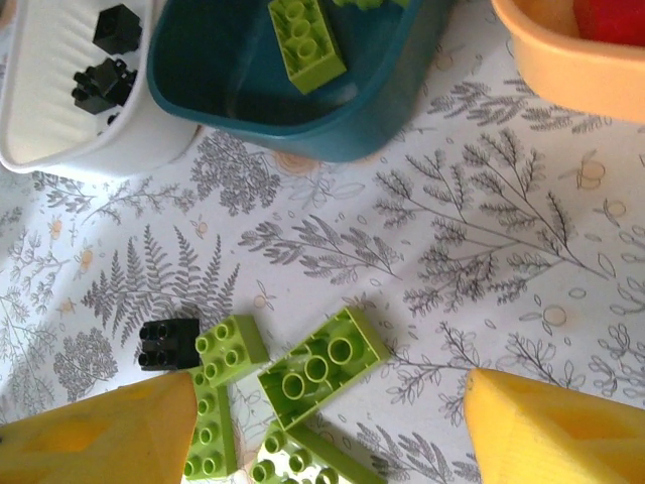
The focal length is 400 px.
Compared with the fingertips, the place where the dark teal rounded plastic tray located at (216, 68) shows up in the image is higher.
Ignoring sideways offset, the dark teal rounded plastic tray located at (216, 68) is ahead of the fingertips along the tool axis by 9.0 inches.
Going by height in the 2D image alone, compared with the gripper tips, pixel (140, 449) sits lower.
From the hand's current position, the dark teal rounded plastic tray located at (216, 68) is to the left.
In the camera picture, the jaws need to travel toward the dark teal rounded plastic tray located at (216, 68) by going up.
